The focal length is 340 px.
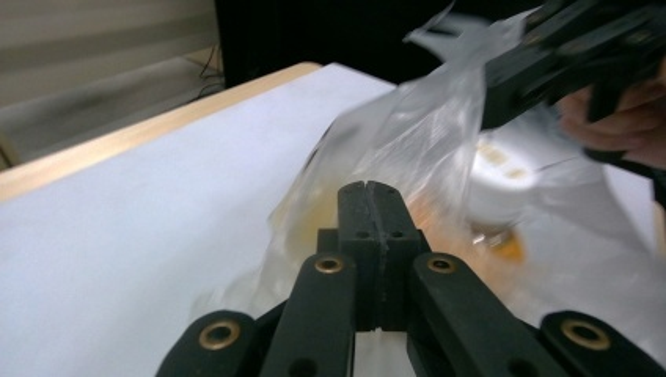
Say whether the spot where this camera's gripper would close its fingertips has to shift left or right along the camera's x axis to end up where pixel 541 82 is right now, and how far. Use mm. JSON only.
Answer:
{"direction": "right", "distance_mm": 78}

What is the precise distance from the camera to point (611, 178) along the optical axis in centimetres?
44.6

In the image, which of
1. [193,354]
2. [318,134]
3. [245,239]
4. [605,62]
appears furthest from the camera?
[318,134]

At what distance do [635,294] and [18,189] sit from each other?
0.565 meters

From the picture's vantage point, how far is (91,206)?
299 mm

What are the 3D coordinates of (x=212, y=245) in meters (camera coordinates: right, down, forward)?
(-0.101, 0.048, 0.286)

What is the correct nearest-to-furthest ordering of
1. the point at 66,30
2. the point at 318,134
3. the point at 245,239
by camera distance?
the point at 245,239, the point at 318,134, the point at 66,30

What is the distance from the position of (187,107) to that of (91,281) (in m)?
0.263

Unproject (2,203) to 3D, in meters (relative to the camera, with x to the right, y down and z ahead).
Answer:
(-0.283, 0.012, 0.289)

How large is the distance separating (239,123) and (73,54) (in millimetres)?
1094

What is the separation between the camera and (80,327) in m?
0.224

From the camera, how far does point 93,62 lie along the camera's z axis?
1183 millimetres

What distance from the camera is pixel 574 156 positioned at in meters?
0.475

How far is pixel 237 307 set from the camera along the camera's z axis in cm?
24.9

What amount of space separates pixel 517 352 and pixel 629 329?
0.329 meters

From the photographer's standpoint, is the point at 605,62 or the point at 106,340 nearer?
the point at 605,62

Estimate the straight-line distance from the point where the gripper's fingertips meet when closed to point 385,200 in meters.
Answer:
0.016

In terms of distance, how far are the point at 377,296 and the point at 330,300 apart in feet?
0.073

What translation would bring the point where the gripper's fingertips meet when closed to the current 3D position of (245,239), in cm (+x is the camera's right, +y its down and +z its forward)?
(-8.5, 3.6, 18.1)

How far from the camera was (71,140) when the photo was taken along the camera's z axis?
124.5 centimetres

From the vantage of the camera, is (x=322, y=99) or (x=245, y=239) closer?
(x=245, y=239)

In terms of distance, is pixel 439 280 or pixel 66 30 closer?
pixel 439 280

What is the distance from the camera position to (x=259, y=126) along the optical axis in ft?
1.400

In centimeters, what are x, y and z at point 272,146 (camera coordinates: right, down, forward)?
(-7.1, -4.9, 39.9)

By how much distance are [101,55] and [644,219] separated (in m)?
1.515

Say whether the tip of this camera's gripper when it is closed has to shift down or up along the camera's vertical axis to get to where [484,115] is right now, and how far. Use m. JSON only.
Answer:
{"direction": "up", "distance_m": 0.039}

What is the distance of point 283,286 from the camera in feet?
0.871
